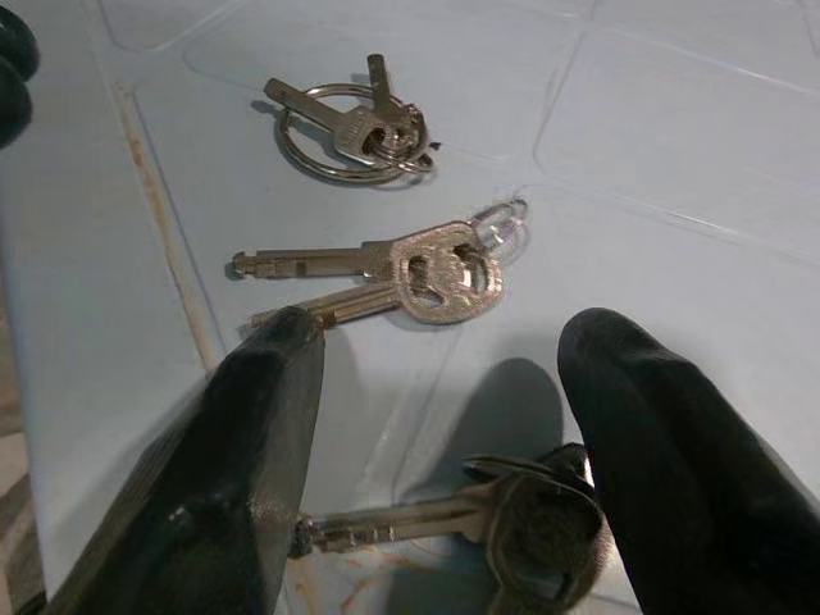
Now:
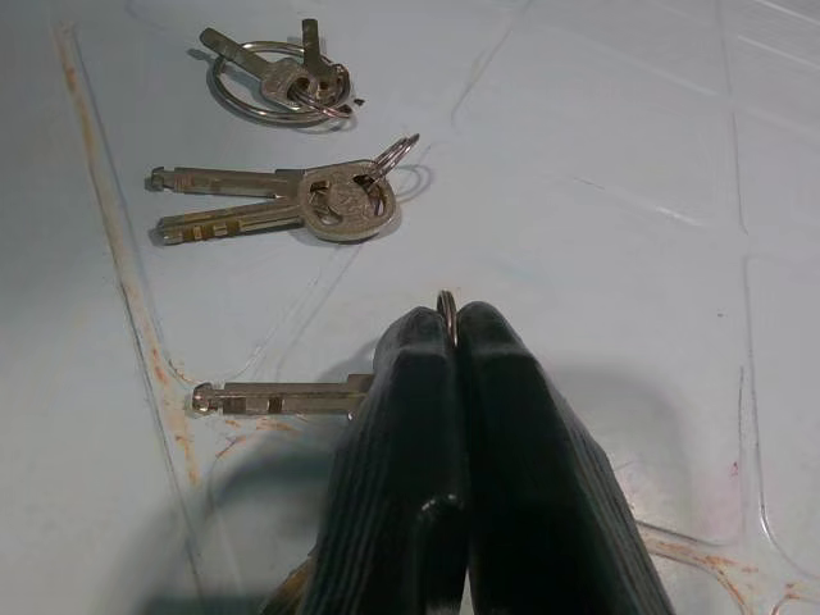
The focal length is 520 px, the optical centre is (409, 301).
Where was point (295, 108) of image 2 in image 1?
[371, 163]
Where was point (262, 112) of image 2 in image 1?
[337, 171]
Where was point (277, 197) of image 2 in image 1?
[366, 276]
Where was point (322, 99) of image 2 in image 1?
[398, 150]
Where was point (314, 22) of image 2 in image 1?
[380, 57]
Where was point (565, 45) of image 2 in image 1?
[641, 50]
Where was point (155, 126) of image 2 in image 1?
[227, 197]
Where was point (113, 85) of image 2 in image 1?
[179, 152]
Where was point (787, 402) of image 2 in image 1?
out of view
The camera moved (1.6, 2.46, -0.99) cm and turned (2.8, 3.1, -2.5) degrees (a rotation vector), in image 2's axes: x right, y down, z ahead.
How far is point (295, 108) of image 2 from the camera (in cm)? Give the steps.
Match in image 1: (371, 163)
Lens distortion: small
Without the rotation = (371, 163) rotated by (-2.8, -3.1, 2.5) degrees = (349, 187)
Parallax in y = 187 − 108 = 79 px
Pixels from centre = 187 − 301 = -114 px
Depth = (focal length × move down − pixels from centre × move ahead) / parallax = (520 × 2.46 − (-114) × (-0.99)) / 79 = (1279.2 − 112.86) / 79 = 1166.34 / 79 = 14.8 cm
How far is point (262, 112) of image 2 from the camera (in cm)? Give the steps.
Match in image 1: (337, 171)
Lens distortion: small
Without the rotation = (337, 171) rotated by (-2.8, -3.1, 2.5) degrees = (314, 193)
Parallax in y = 193 − 112 = 81 px
Pixels from centre = 193 − 301 = -108 px
Depth = (focal length × move down − pixels from centre × move ahead) / parallax = (520 × 2.46 − (-108) × (-0.99)) / 81 = (1279.2 − 106.92) / 81 = 1172.28 / 81 = 14.5 cm
